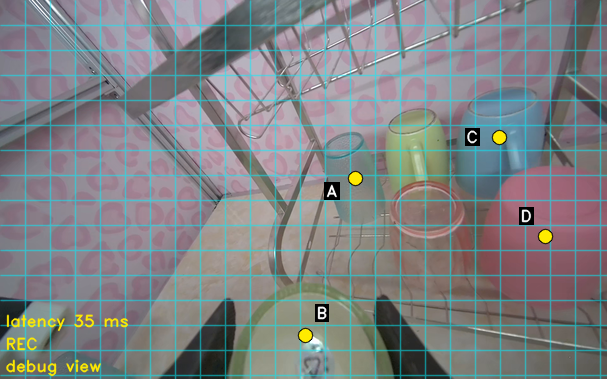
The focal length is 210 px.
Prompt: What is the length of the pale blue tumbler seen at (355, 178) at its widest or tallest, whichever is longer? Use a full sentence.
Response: Taking its longest dimension, the pale blue tumbler seen at (355, 178) measures about 0.129 m.

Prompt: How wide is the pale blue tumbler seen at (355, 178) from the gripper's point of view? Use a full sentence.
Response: In reality, the pale blue tumbler seen at (355, 178) is 0.069 m wide.

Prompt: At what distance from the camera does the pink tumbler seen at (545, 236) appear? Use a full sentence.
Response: The z-distance from the camera to the pink tumbler seen at (545, 236) is 0.145 m.

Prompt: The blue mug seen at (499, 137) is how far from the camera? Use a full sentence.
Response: The range from the camera to the blue mug seen at (499, 137) is 0.223 m.

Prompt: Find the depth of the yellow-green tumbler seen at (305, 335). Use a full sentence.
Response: The yellow-green tumbler seen at (305, 335) appears at a camera distance of 0.081 m.

